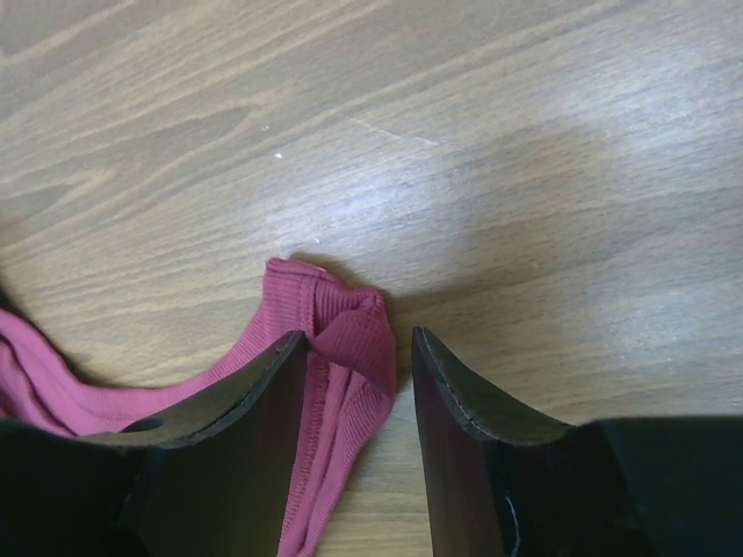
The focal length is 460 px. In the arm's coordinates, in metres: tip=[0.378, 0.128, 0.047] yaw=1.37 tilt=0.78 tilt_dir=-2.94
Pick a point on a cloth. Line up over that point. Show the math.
Cloth: pixel (350, 391)
Spot straight below the gripper: (366, 334)
Gap right in the image ≈ -0.012 m
Gap up in the image ≈ -0.027 m
Image right, in the arm's axes = (cos(yaw), sin(yaw)) = (cos(1.37), sin(1.37)) = (0.199, 0.980)
Image up, in the arm's axes = (-sin(yaw), cos(yaw)) = (-0.980, 0.199)
Move = gap right × image right + gap up × image up = -0.012 × (0.199, 0.980) + (-0.027) × (-0.980, 0.199) = (0.024, -0.017) m
Target = tip + move = (0.378, 0.128) + (0.024, -0.017) = (0.402, 0.111) m
Length of the move = √(0.024² + (-0.017)²) = 0.029 m
Lined up before the move (within 0.02 m)? 0.029 ≥ 0.02, so no
